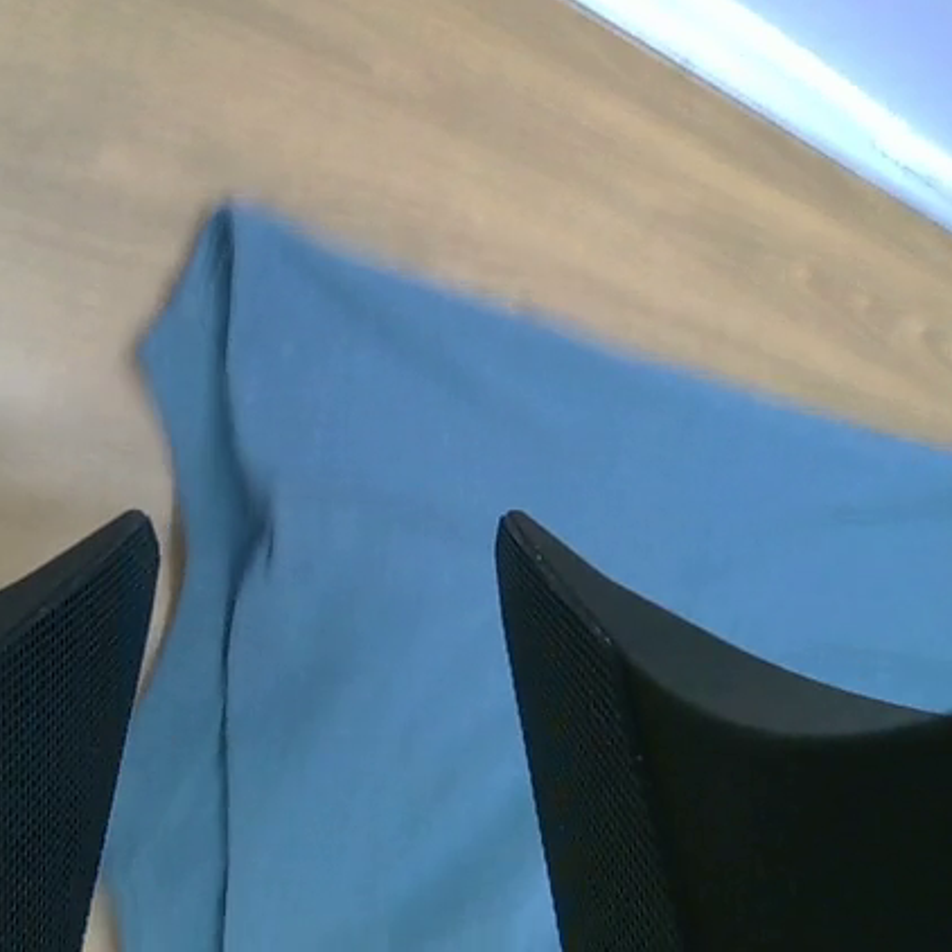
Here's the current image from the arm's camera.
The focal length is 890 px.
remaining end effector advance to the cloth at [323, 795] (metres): 0.014
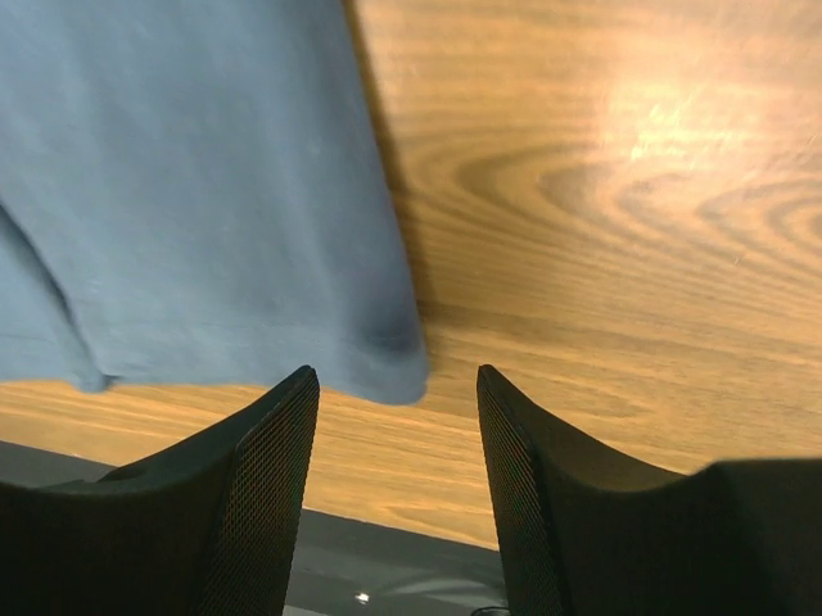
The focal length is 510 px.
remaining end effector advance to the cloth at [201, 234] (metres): 0.038
